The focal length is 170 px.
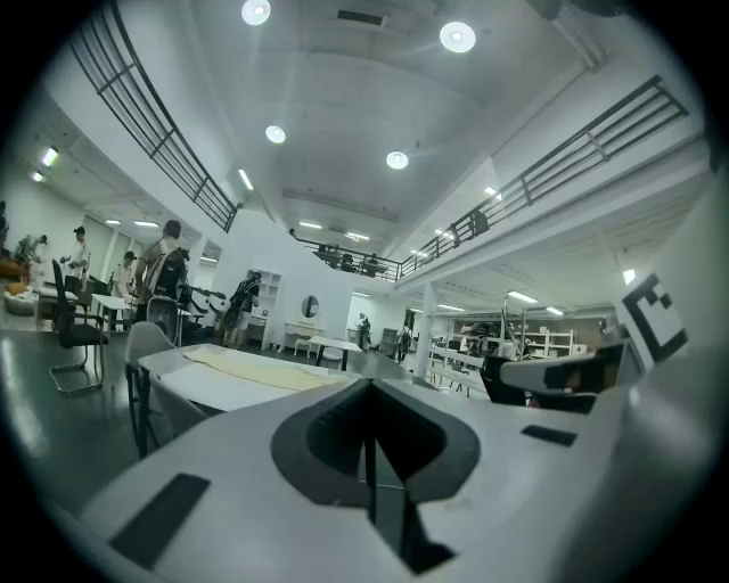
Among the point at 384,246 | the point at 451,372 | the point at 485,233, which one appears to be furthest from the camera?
the point at 384,246

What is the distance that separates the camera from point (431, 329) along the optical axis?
13.495 ft

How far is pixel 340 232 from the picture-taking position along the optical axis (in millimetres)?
9434

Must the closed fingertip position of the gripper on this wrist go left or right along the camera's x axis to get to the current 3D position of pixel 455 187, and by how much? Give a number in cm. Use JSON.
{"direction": "right", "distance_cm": 252.6}

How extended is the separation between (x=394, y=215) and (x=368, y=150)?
11.121ft

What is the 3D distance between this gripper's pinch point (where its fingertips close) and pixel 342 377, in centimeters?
108.8

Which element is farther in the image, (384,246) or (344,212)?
(384,246)

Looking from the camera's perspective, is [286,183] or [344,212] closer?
[286,183]

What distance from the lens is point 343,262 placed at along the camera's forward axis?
6950mm

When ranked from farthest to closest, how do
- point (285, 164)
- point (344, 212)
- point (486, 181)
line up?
point (344, 212) > point (285, 164) > point (486, 181)

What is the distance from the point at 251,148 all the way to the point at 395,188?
522.1 centimetres

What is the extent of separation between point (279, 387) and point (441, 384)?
434.3cm

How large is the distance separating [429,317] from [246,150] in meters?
7.443

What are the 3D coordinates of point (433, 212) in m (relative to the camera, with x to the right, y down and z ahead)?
(2.341, -2.864, 5.589)

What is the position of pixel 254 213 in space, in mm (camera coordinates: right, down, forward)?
(-3533, -2488, 4560)

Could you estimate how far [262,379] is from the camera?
754 mm

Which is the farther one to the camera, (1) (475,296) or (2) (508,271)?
(1) (475,296)

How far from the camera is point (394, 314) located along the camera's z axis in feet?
25.454

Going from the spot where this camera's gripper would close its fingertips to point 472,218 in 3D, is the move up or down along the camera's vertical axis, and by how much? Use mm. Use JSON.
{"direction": "up", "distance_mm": 1735}

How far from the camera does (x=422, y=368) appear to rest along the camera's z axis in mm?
3925

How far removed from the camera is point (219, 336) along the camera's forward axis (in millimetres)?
3332

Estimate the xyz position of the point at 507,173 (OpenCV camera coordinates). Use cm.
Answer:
(282.4, -241.2, 248.6)

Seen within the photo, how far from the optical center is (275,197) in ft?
22.219

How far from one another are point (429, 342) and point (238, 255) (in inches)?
227.04

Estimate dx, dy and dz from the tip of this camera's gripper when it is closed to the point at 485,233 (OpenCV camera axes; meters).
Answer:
(1.978, -1.043, 2.375)

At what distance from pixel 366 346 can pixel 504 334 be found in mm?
5319

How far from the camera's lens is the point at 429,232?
7.503 m
